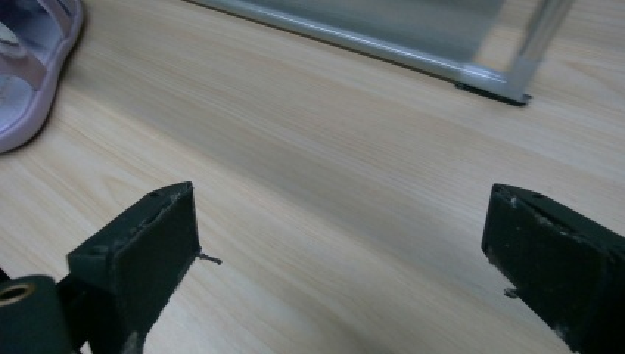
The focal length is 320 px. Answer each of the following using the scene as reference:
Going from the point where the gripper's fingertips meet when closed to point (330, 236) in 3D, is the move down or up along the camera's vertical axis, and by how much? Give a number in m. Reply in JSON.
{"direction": "down", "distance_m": 0.022}

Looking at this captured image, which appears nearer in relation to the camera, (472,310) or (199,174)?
(472,310)

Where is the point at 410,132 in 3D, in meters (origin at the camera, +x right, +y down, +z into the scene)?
(0.054, -0.025, 0.177)

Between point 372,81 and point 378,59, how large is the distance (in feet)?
0.064

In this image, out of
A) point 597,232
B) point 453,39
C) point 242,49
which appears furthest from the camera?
point 242,49

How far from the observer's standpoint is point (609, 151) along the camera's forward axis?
0.517 feet

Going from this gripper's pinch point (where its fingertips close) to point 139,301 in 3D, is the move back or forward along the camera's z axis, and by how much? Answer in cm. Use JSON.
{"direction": "back", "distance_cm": 4.7}

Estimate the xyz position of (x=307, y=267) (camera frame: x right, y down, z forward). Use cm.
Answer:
(-0.2, 4.2, 14.8)

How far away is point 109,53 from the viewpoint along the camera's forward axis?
24.6cm

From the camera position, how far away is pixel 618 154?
0.157 m

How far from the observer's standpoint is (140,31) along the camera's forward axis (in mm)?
255

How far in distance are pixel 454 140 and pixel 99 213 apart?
0.198 m

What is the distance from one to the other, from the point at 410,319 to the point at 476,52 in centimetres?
16.3

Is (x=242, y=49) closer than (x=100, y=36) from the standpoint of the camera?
Yes

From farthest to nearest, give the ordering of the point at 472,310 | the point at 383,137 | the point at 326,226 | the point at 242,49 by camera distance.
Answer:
the point at 242,49, the point at 383,137, the point at 326,226, the point at 472,310

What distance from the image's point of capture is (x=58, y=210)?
0.181m

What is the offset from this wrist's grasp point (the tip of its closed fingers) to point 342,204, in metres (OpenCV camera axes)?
(0.007, 0.007, 0.049)

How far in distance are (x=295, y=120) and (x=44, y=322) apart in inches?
6.14

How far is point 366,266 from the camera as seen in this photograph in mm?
146

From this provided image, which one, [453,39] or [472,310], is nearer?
[472,310]

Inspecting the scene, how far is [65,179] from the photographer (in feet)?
0.627

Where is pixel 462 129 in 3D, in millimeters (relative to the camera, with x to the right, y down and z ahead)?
(82, -26, 174)

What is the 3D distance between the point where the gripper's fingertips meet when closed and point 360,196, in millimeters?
52

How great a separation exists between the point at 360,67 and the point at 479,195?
0.350 feet

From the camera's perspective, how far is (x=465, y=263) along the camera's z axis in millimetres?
141

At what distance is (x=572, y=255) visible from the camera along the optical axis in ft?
0.214

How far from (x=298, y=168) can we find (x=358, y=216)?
42 millimetres
